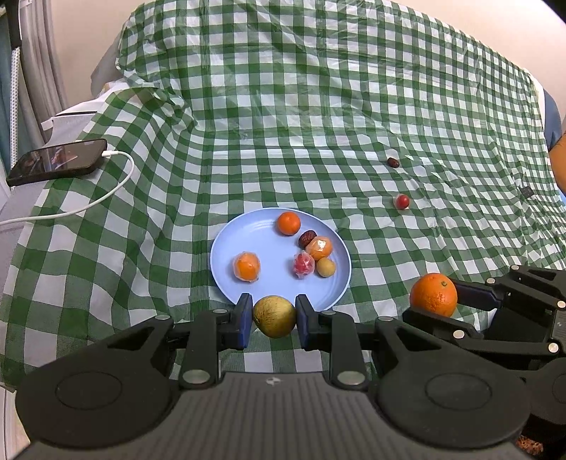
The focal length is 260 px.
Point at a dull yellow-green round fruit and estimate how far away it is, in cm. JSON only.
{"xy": [274, 312], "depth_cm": 12.8}
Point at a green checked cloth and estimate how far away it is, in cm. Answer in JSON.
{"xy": [252, 104], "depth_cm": 59.1}
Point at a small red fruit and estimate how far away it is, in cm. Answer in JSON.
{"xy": [402, 202], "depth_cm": 48.1}
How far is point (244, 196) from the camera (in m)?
0.479
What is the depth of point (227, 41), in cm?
51.0
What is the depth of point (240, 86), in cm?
57.0
